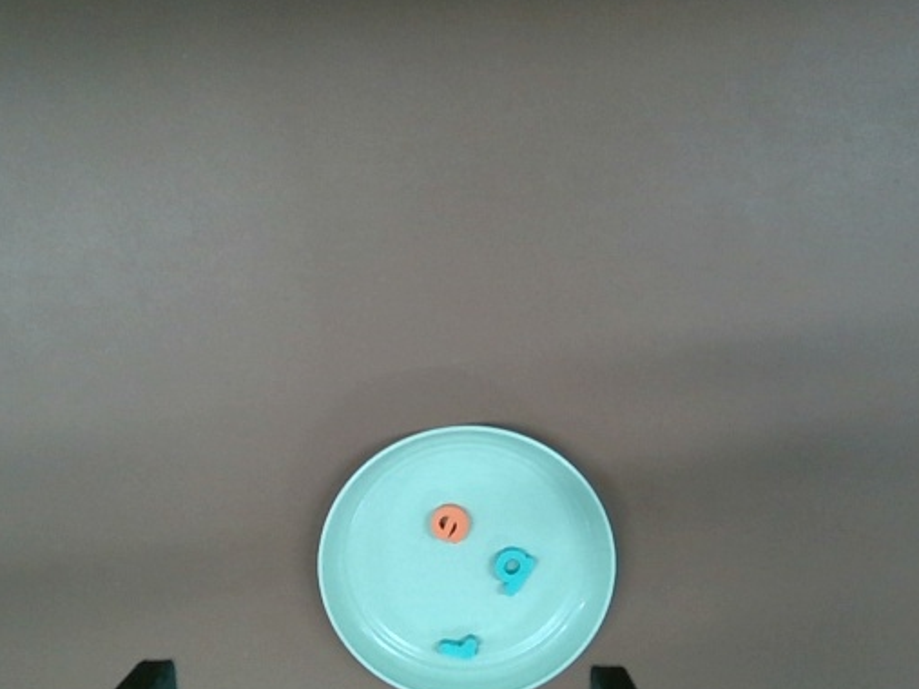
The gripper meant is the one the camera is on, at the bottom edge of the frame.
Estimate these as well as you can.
Distance the end effector must still advance to draw level with the green plate located at x=386, y=611 in mm?
Answer:
322 millimetres
side-to-side offset of the green plate located at x=386, y=611 from fingertips
Measure in mm.
Answer:
Left: 21 millimetres
